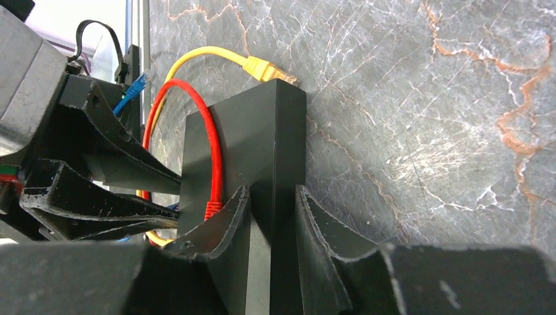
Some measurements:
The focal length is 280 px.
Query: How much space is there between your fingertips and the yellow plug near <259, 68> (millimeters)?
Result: 84 mm
